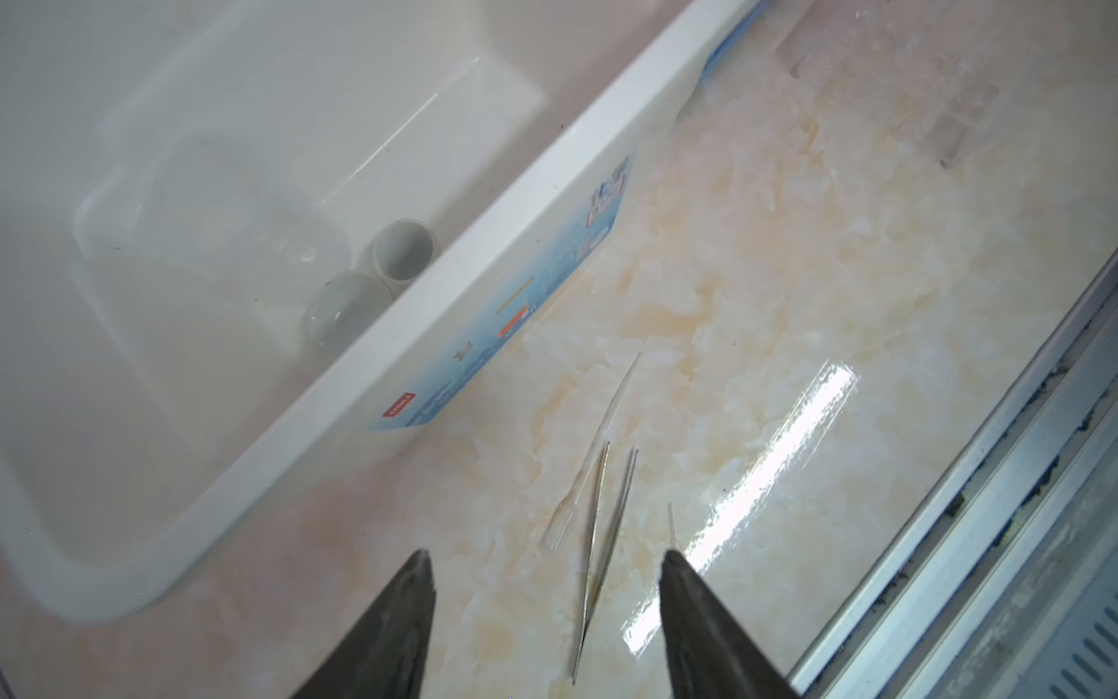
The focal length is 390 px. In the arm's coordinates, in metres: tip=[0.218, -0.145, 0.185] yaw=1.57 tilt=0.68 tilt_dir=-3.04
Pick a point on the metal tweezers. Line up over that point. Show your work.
Metal tweezers: pixel (591, 590)
Going straight down, the gripper lands at: (562, 485)
Gap right in the image ~ 0.018 m
Gap up in the image ~ -0.062 m
Image right, in the arm's axes = (cos(yaw), sin(yaw)) = (cos(1.57), sin(1.57)) = (0.001, 1.000)
Image up, in the arm's axes = (-sin(yaw), cos(yaw)) = (-1.000, 0.001)
Move = gap right * image right + gap up * image up = 0.018 * (0.001, 1.000) + (-0.062) * (-1.000, 0.001) = (0.062, 0.018) m
New position = tip + move = (0.218, -0.145) + (0.062, 0.018) = (0.280, -0.127) m
Distance to move = sqrt(0.062**2 + 0.018**2) = 0.065 m
Lined up to begin with (within 0.02 m)? 0.065 >= 0.02, so no
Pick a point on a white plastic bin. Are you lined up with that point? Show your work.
White plastic bin: pixel (219, 139)
Going straight down, the gripper lands at: (562, 485)
Gap right in the image ~ -0.203 m
Gap up in the image ~ 0.199 m
Image right, in the arm's axes = (cos(yaw), sin(yaw)) = (cos(1.57), sin(1.57)) = (0.001, 1.000)
Image up, in the arm's axes = (-sin(yaw), cos(yaw)) = (-1.000, 0.001)
Move = gap right * image right + gap up * image up = -0.203 * (0.001, 1.000) + 0.199 * (-1.000, 0.001) = (-0.199, -0.203) m
New position = tip + move = (0.218, -0.145) + (-0.199, -0.203) = (0.019, -0.348) m
Distance to move = sqrt((-0.199)**2 + (-0.203)**2) = 0.284 m
Lined up (within 0.02 m)? 0.284 >= 0.02, so no
